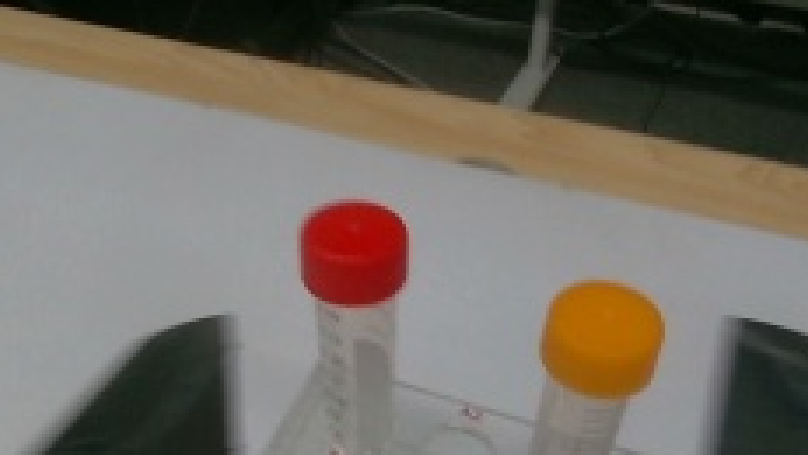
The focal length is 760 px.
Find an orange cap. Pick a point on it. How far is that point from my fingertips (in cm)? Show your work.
Where the fingertips would meet: at (457, 386), depth ≈ 11.2 cm
Orange cap: at (603, 330), depth ≈ 13.2 cm
Ahead = object depth - fingertip depth = 13.2 - 11.2 = 2.0 cm
Right of the fingertips ≈ 2.7 cm
Down from the fingertips ≈ -0.8 cm
Total distance = sqrt(ahead^2 + right^2 + down^2) = sqrt(2.0^2 + 2.7^2 + (-0.8)^2) = 3.5 cm
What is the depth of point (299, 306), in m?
0.31
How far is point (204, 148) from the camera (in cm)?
38.7
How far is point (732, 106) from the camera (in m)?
1.63
